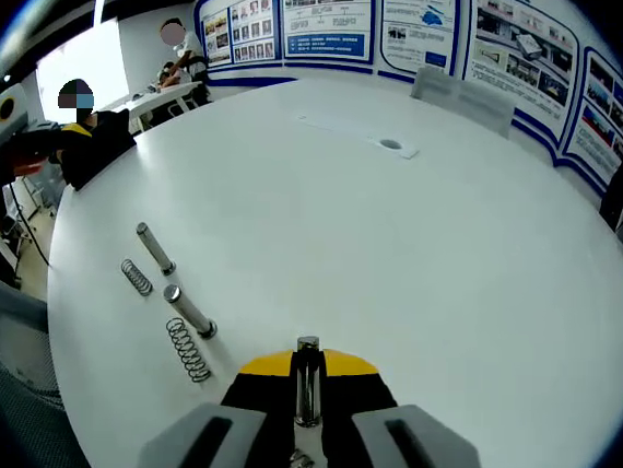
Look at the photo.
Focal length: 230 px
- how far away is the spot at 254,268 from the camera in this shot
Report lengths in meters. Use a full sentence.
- Seen from the camera, the spot at 254,268 lies at a depth of 0.195 meters.
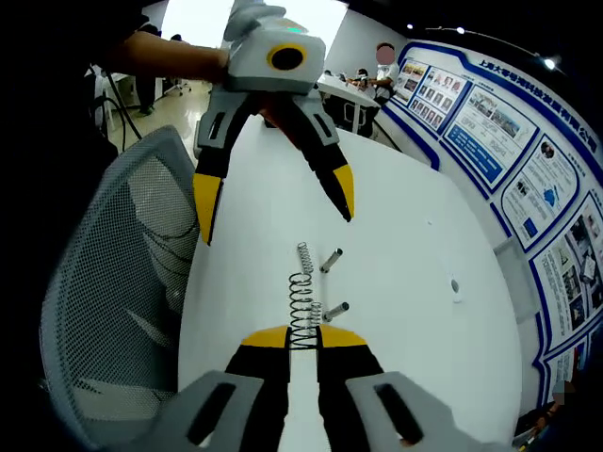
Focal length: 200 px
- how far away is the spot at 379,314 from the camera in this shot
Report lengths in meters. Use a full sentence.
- Seen from the camera, the spot at 379,314 lies at a depth of 0.306 meters.
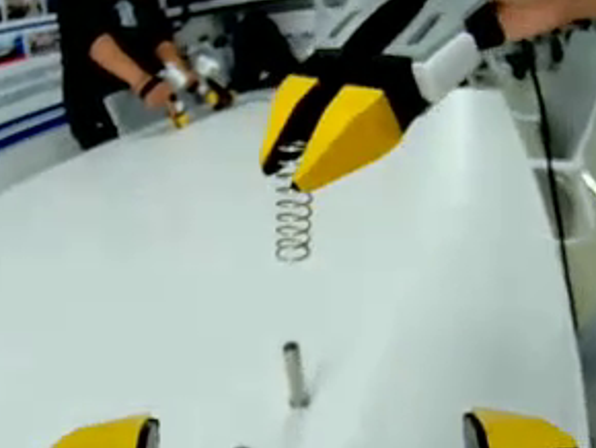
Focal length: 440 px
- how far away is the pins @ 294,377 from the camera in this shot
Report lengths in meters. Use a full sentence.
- Seen from the camera, the pins @ 294,377 lies at a depth of 0.295 meters.
